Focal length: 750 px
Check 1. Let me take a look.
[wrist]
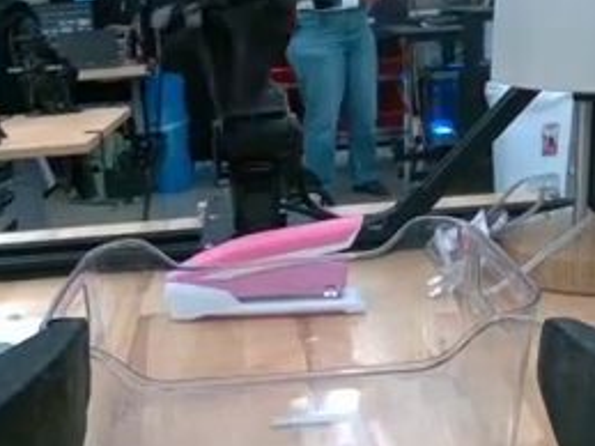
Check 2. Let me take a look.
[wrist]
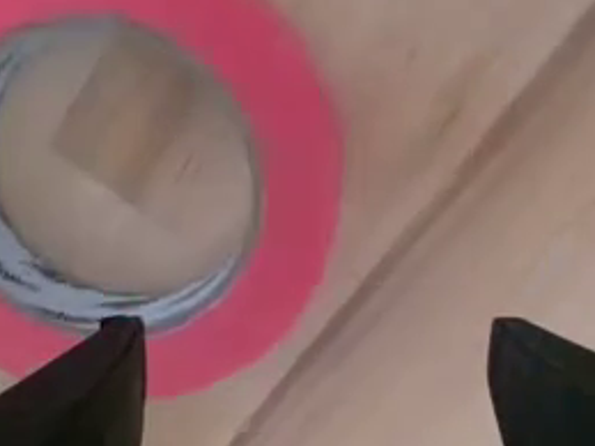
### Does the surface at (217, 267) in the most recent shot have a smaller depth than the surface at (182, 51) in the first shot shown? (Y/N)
Y.

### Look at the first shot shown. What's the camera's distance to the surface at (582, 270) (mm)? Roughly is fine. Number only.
641

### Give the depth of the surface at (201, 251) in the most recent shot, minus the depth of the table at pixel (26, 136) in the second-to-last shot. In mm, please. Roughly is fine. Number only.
-1781

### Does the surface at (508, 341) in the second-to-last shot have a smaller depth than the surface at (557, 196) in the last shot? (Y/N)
N.

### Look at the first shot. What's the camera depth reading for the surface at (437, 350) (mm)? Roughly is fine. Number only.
562

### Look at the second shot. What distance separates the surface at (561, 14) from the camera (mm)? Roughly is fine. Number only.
187

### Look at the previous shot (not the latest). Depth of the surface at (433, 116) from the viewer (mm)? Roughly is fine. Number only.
3801

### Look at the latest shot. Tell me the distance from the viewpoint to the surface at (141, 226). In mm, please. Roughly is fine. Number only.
213

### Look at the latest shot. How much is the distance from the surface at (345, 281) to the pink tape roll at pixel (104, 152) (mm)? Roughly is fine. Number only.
77

